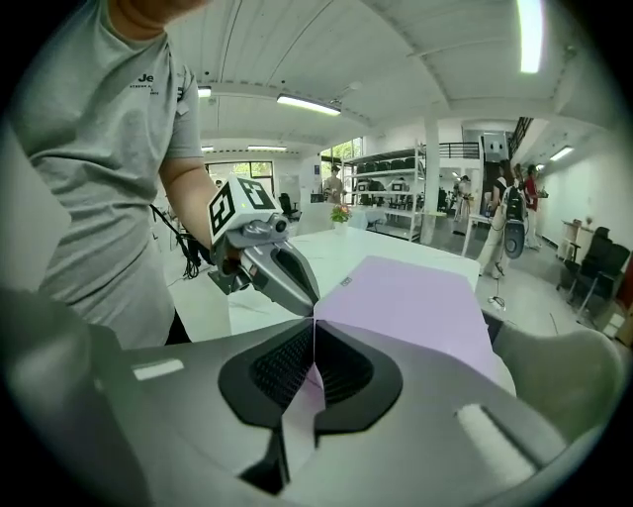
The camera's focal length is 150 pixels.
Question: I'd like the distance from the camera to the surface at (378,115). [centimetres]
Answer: around 276 centimetres

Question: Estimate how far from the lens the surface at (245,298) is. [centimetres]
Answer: around 29 centimetres

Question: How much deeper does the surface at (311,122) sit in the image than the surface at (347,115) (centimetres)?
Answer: around 56 centimetres

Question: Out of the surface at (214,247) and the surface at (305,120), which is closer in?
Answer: the surface at (214,247)

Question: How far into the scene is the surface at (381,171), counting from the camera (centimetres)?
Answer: around 291 centimetres

